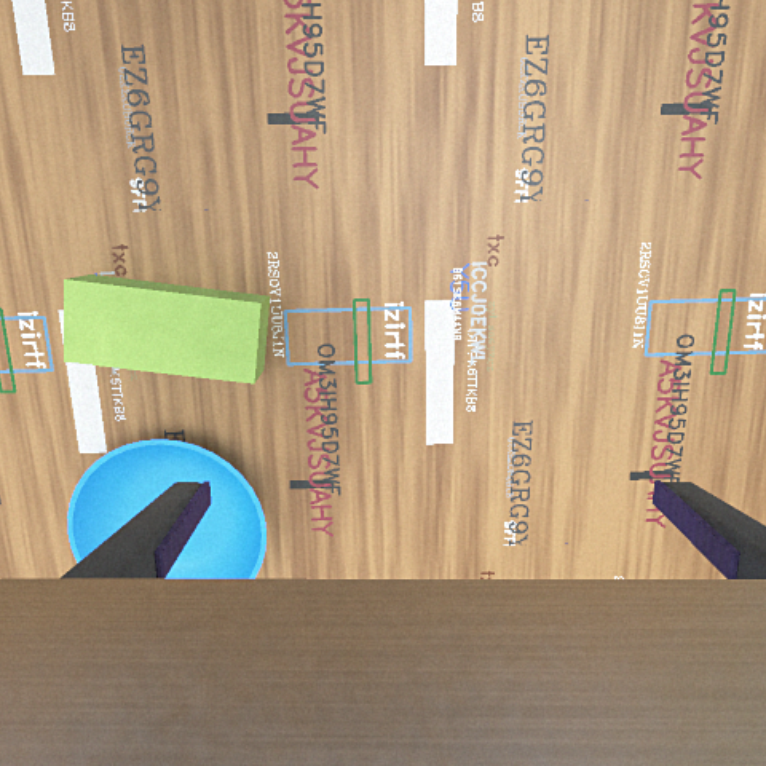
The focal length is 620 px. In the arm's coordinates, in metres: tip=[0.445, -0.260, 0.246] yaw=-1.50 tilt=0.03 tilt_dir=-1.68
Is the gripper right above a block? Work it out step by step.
Block: at (165, 327)
Going straight down, the gripper lands at: (388, 323)
Error right in the image ≈ -0.116 m
Error up in the image ≈ 0.004 m
Image right, in the arm's axes = (cos(yaw), sin(yaw)) = (cos(-1.50), sin(-1.50)) = (0.071, -0.997)
Image up, in the arm's axes = (-sin(yaw), cos(yaw)) = (0.997, 0.071)
Move = error right · image right + error up · image up = -0.116 · (0.071, -0.997) + 0.004 · (0.997, 0.071) = (-0.004, 0.116) m
New position = tip + move = (0.445, -0.260) + (-0.004, 0.116) = (0.441, -0.144) m
Length of the move = √((-0.004)² + 0.116²) = 0.116 m
Lined up (within 0.02 m)? 0.116 ≥ 0.02, so no
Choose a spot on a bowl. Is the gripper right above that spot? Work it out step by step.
Bowl: at (150, 473)
Going straight down, the gripper lands at: (388, 323)
Error right in the image ≈ -0.141 m
Error up in the image ≈ -0.087 m
Image right, in the arm's axes = (cos(yaw), sin(yaw)) = (cos(-1.50), sin(-1.50)) = (0.071, -0.997)
Image up, in the arm's axes = (-sin(yaw), cos(yaw)) = (0.997, 0.071)
Move = error right · image right + error up · image up = -0.141 · (0.071, -0.997) + (-0.087) · (0.997, 0.071) = (-0.097, 0.134) m
New position = tip + move = (0.445, -0.260) + (-0.097, 0.134) = (0.348, -0.126) m
Length of the move = √((-0.097)² + 0.134²) = 0.165 m
Lined up (within 0.02 m)? 0.165 ≥ 0.02, so no
